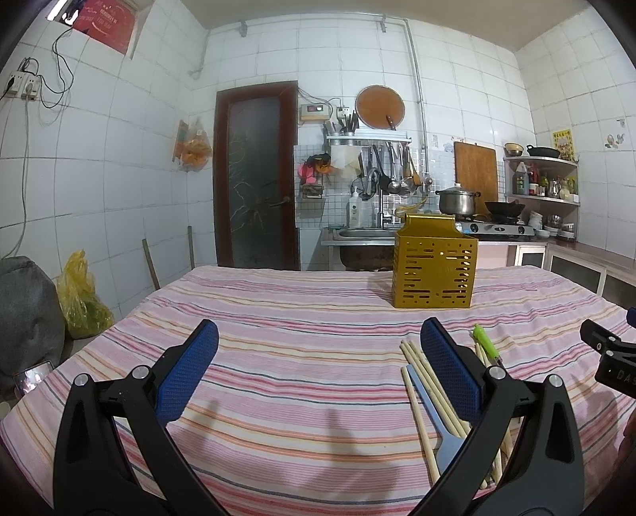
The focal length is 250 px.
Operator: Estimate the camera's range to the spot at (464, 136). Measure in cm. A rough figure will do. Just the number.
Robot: 153
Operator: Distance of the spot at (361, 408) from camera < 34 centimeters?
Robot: yes
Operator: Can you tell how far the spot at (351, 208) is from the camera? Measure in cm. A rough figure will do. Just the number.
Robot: 162
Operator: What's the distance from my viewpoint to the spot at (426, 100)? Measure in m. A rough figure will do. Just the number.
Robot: 1.49
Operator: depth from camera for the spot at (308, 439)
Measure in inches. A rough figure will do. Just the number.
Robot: 6
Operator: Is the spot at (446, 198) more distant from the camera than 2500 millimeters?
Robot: no
